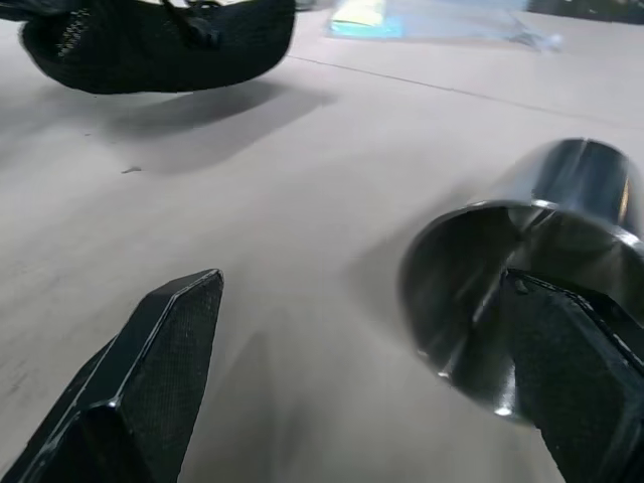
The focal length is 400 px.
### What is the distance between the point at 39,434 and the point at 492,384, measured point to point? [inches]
3.9

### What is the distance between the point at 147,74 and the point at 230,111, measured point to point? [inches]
2.1

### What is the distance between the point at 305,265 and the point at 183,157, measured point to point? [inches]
3.9

